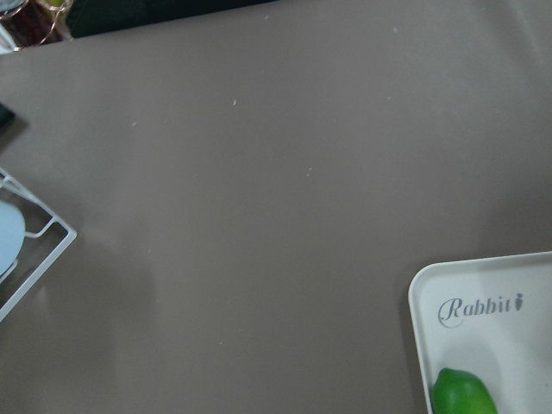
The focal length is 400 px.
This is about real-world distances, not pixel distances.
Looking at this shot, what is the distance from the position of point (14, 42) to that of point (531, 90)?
0.663m

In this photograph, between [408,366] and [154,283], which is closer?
[408,366]

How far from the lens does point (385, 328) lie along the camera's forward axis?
1.301ft

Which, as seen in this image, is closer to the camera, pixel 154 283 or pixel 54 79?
pixel 154 283

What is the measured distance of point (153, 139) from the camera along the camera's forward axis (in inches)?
18.28

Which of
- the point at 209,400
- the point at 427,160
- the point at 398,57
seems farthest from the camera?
the point at 398,57

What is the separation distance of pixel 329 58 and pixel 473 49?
6.87 inches

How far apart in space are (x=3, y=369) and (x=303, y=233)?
331mm

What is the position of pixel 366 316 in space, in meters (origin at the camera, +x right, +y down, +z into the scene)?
(0.090, 0.107, 0.401)

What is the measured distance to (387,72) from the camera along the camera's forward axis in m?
0.479

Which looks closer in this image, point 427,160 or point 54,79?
point 427,160

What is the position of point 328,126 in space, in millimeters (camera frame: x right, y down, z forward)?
(60, -96, 462)

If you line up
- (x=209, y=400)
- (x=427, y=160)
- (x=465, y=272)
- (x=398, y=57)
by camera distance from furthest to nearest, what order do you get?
(x=398, y=57)
(x=427, y=160)
(x=465, y=272)
(x=209, y=400)

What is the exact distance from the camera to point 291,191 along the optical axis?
44.1 centimetres

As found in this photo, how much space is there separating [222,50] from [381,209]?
274mm

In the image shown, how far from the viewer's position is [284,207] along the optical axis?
17.16 inches

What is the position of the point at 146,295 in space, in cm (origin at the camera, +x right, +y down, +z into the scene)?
(-13.4, 8.9, 41.4)

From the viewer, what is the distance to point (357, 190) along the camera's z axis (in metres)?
0.439

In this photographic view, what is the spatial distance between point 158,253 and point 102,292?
2.72 inches

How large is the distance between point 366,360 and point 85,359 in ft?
0.907

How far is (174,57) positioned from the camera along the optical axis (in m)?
0.495

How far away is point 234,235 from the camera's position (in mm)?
429

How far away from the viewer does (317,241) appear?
1.391ft
